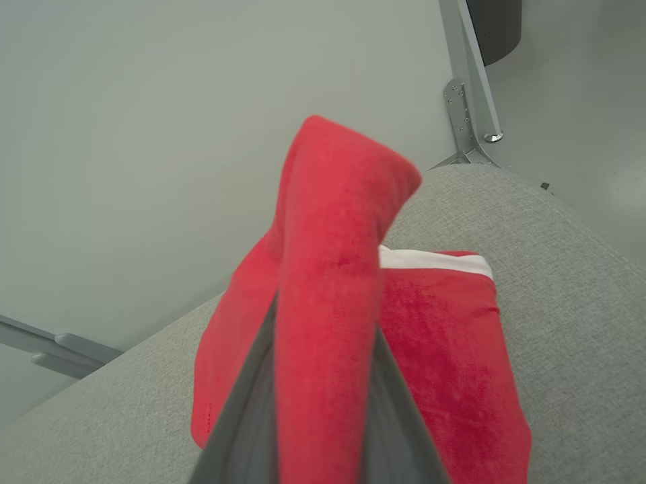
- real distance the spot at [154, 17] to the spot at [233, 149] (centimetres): 19.5
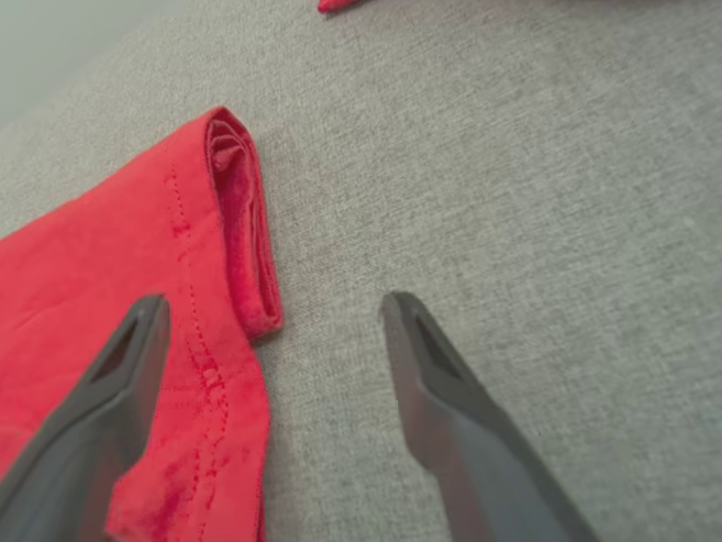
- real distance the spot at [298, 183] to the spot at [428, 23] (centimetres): 6.3
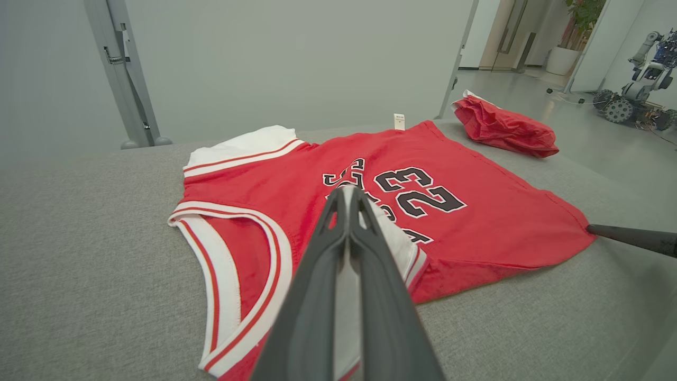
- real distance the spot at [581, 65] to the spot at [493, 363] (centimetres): 363.8
